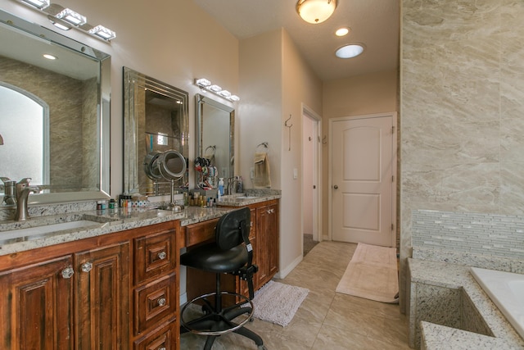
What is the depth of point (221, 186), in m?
2.57
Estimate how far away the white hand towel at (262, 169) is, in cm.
268.8
